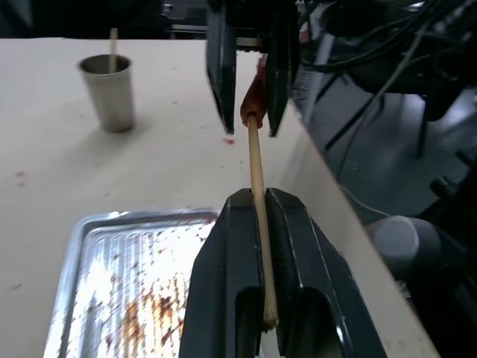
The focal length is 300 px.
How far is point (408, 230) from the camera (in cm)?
42.7
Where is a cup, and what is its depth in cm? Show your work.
Pixel: (109, 92)
Opposite edges: (104, 54), (108, 132)
Apparent span = sqrt((108 - 104)^2 + (132 - 54)^2) = 78 px
Real span: about 10.3 cm
Distance = focal length * real span / apparent span = 300 * 10.3 / 78 = 39.6 cm
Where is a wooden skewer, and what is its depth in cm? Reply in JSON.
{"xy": [255, 179], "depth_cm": 10.1}
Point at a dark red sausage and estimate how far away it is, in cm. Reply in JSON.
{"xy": [253, 98], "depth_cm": 13.7}
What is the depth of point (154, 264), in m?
0.239
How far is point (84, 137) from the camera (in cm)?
37.3
